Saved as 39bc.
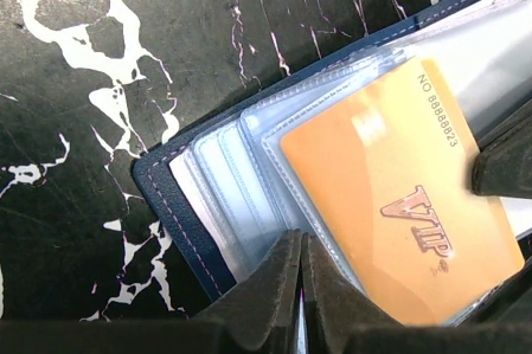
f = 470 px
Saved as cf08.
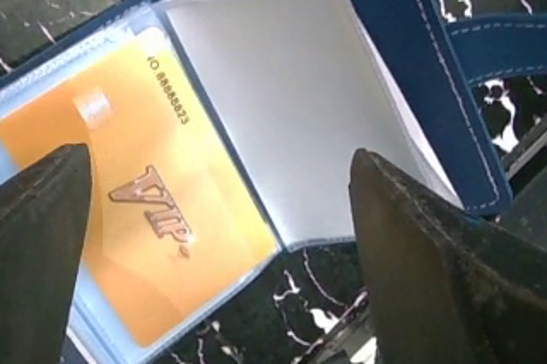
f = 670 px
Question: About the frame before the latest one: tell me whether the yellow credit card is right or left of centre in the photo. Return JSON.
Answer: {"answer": "right"}

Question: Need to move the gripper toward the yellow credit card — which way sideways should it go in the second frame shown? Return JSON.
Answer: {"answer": "left"}

